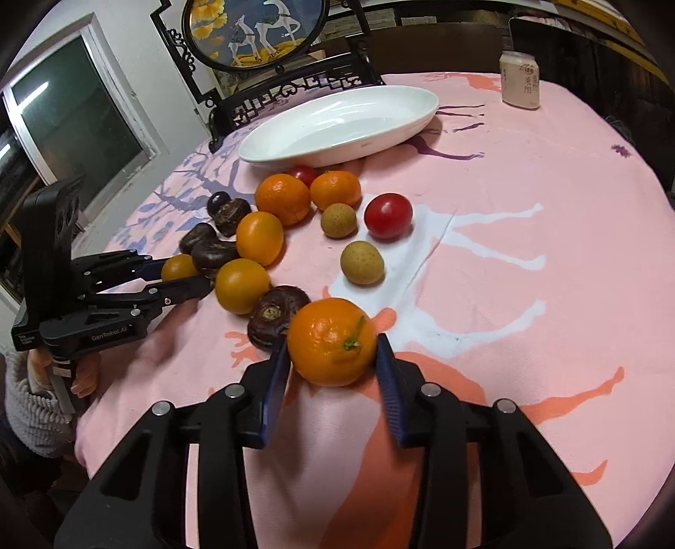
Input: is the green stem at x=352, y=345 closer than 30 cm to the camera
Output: Yes.
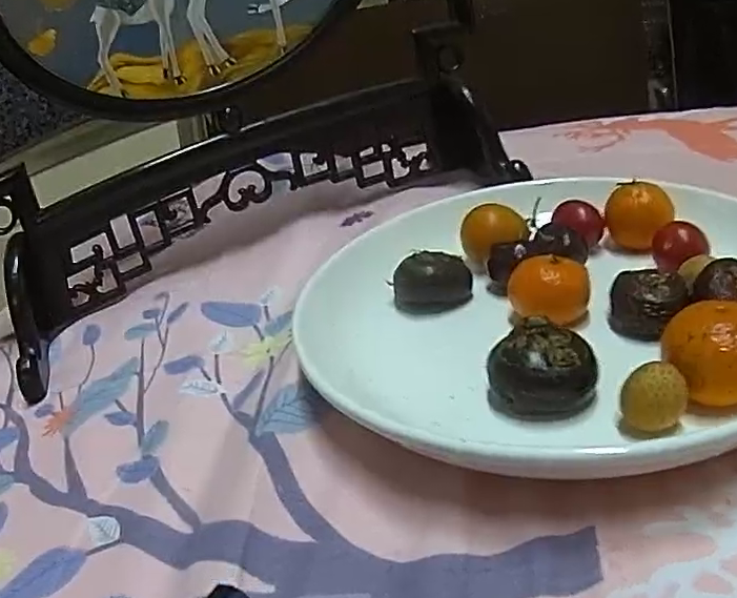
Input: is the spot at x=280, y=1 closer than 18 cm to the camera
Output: No.
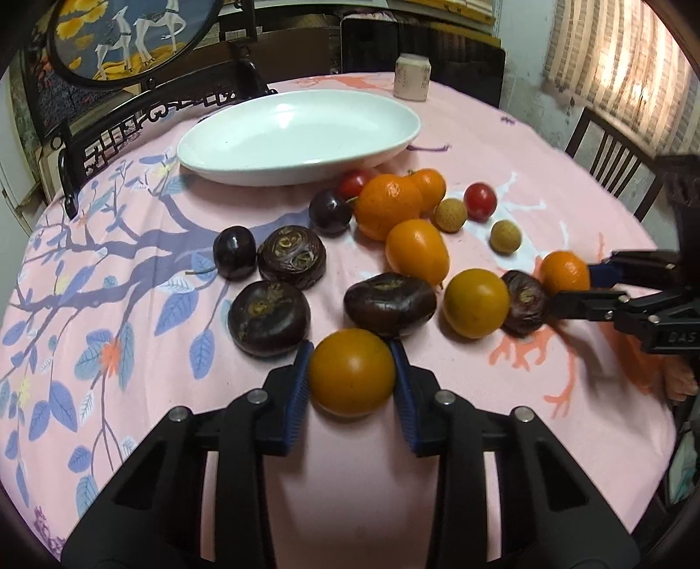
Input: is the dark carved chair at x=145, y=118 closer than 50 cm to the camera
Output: Yes.
